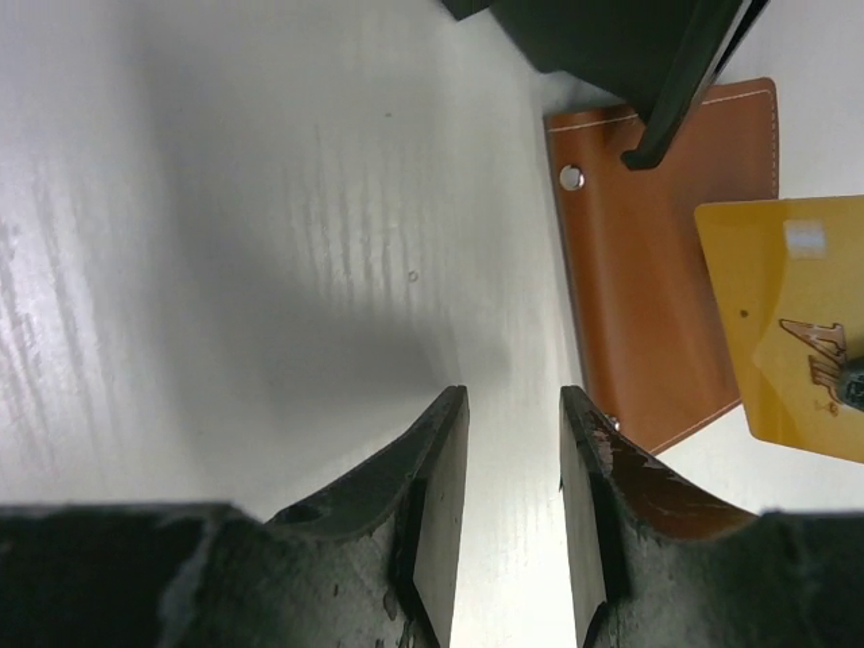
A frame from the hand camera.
Where would the wallet land, bottom or top, once the image is given a quarter-turn counterclockwise? Answer: top
If a laser dot intended for the wallet fell on the orange-tan credit card at pixel 828,263, would the dot be off to the left or right of where it should be? Answer: right
